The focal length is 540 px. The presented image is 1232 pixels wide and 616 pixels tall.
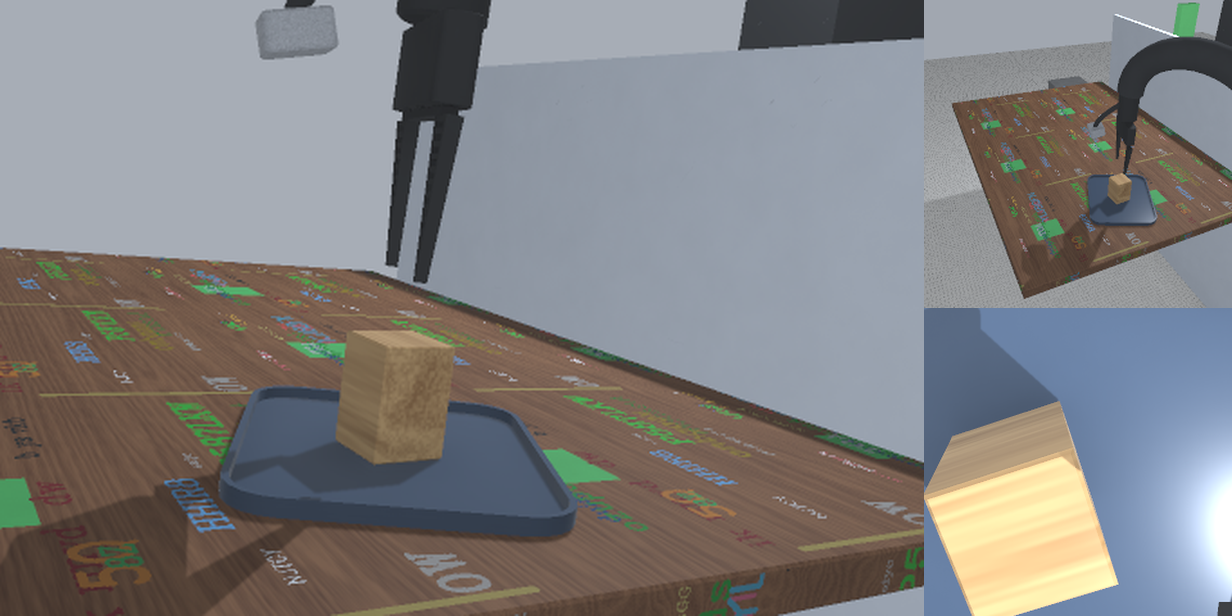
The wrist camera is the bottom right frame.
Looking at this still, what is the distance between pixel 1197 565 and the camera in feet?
0.896

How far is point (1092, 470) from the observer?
25.3cm

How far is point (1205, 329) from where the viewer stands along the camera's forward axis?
0.779ft

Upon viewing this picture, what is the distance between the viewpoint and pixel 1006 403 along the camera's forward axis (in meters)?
0.240

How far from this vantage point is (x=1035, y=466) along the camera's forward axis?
17.1cm

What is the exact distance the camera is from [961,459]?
19.9 centimetres

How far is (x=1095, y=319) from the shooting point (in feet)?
0.760

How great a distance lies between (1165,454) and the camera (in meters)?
0.254

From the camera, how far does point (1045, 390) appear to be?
0.239 m
